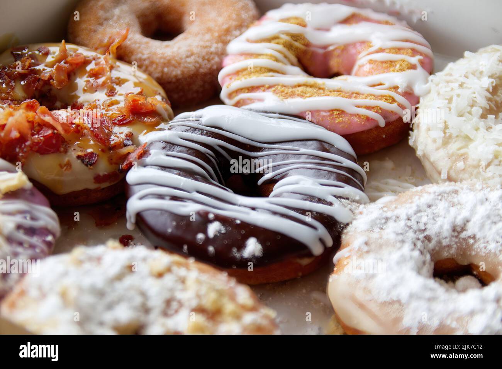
Taking depth into account, the spot at (276, 146) and the pink glazed donut at pixel (331, 71) are 7.0 centimeters apart.
The camera is separated from the spot at (248, 85) by 30.7 centimeters.
Between the pink glazed donut at pixel (331, 71) and the spot at (276, 146), the one lying at greater depth is the pink glazed donut at pixel (331, 71).
The distance between the camera and the spot at (409, 207) comes out to 26.1 centimeters.
Taking depth into account, the spot at (248, 85) and the spot at (409, 207) are 9.3 centimeters apart.
The depth of the spot at (48, 303) is 20.7 centimeters.
